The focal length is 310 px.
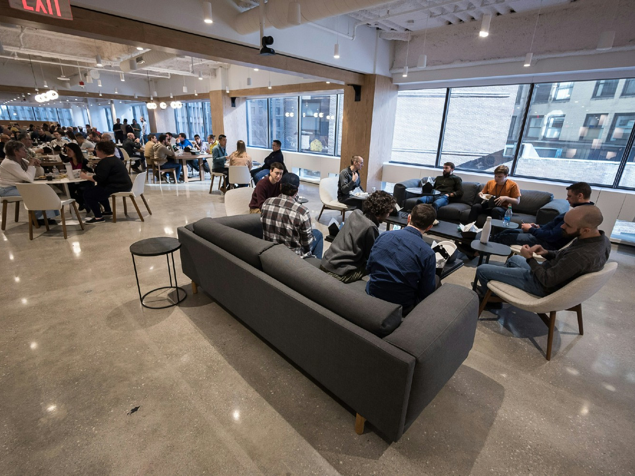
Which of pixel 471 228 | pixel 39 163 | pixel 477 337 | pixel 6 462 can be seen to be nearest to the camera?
pixel 6 462

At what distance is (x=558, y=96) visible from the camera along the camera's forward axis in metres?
5.69

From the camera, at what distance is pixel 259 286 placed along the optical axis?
212 cm

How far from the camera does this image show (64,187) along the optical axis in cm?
591

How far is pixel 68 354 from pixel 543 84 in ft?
26.0

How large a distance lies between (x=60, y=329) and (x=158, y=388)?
1241 mm

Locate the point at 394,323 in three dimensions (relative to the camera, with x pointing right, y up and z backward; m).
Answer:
(0.39, -0.44, -1.59)

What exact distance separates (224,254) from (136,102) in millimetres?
19214

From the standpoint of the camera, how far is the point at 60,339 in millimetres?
2488

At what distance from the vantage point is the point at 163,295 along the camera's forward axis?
10.4 ft

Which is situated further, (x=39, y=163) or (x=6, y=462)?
(x=39, y=163)

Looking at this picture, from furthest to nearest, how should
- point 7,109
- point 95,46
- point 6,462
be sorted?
point 7,109
point 95,46
point 6,462

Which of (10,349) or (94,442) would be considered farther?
(10,349)

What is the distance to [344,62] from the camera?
6171 millimetres

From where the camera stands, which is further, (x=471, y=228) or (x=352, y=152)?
(x=352, y=152)

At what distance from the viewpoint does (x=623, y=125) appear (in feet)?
17.0

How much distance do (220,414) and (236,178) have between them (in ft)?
17.8

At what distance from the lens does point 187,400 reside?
198 centimetres

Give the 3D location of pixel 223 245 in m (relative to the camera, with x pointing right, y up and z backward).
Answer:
(-0.77, -0.06, -2.54)

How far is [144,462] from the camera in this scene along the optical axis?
5.28ft

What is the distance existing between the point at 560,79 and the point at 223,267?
6.61m

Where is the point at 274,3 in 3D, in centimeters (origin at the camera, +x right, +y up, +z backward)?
(-54, 298, -393)

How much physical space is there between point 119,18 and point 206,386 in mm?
4316
